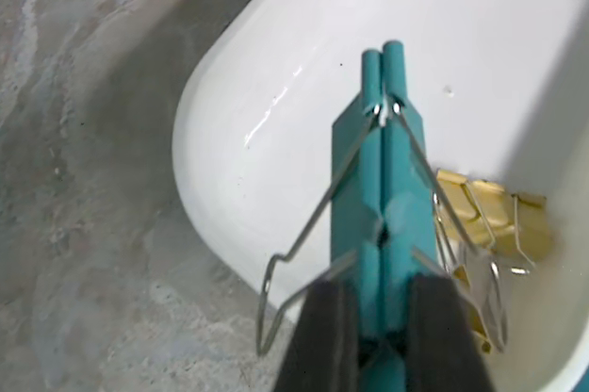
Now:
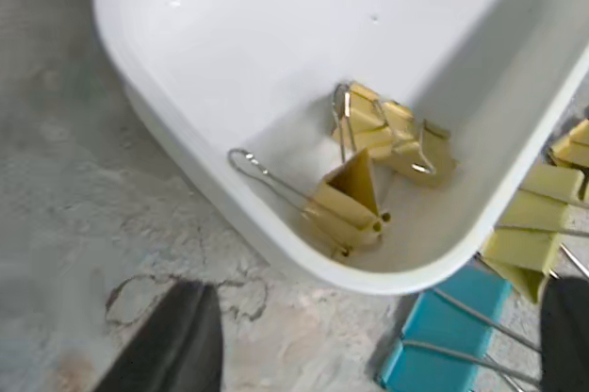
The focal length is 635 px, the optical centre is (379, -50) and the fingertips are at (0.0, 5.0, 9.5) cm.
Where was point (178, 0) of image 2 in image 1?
[252, 131]
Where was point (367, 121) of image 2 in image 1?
[460, 215]
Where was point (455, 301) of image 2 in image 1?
out of view
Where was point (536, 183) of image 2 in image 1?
out of view
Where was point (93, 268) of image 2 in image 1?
out of view
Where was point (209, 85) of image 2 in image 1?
[296, 207]
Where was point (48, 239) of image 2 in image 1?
out of view
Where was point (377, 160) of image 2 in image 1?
[474, 251]
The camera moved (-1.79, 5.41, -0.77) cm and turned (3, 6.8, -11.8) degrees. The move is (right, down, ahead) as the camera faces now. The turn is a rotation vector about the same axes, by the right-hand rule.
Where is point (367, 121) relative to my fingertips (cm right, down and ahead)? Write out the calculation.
In image 1: (460, 215)
Lens distortion: small
With the camera's turn undone = (460, 215) rotated by (-3, -6.8, 11.8) degrees = (325, 257)
Shift in y = 257 - 121 = 136 px
Pixels from centre = 257 - (-50) = 307 px
Depth = (focal length * move down - pixels from centre * move ahead) / shift = (635 * 5.41 - 307 * (-0.77)) / 136 = (3435.35 - (-236.39)) / 136 = 3671.74 / 136 = 27.0 cm
Right of the camera ~ -0.5 cm
Down from the camera ~ 6.8 cm
From the fingertips = (right, down, depth) - fingertips = (-0.5, 6.8, 27.0) - (0.0, 5.0, 9.5) = (-0.5, 1.8, 17.5) cm
Would the fingertips close on that exact spot? no
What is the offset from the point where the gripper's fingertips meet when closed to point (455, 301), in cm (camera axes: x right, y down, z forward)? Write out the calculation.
In image 1: out of view, so can't triangulate
Depth by eye ~ 24.3 cm
Right of the camera ~ 2.9 cm
Down from the camera ~ 12.5 cm
From the fingertips = (right, down, depth) - fingertips = (2.9, 12.5, 24.3) - (0.0, 5.0, 9.5) = (2.9, 7.5, 14.8) cm
Would the fingertips close on that exact spot? no
